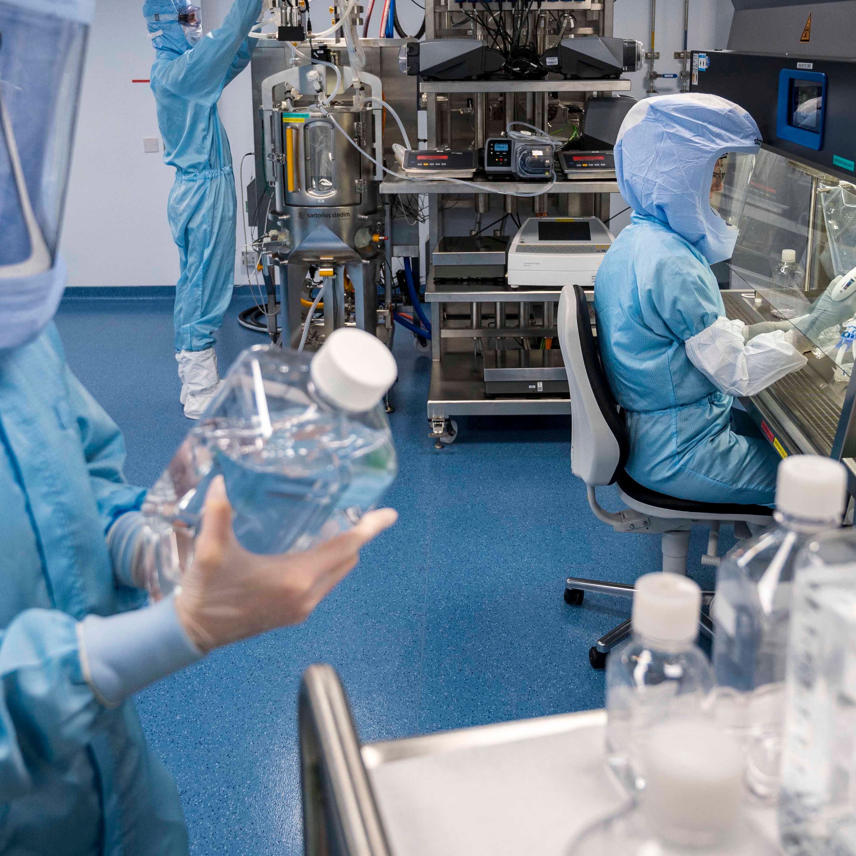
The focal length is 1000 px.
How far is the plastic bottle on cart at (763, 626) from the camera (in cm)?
85.4
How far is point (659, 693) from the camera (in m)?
0.877
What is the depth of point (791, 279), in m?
2.869
